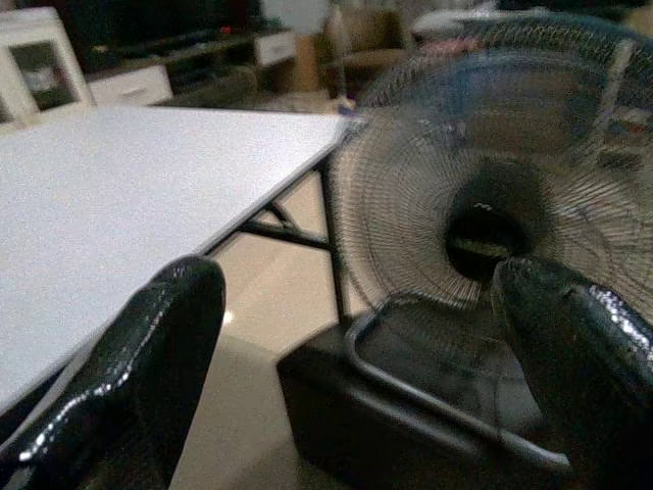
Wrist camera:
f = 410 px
Q1. Is the spot at 370,296 less than 130 cm away from where the picture was taken?
A. No
B. Yes
A1. B

Q2. Give me the range from the camera to the spot at 362,196.
A. 50 cm
B. 107 cm
C. 73 cm
D. 157 cm
A2. A

Q3. Work out whether the spot at 375,298 or the spot at 190,289 is the more distant one.
A. the spot at 375,298
B. the spot at 190,289
A3. A

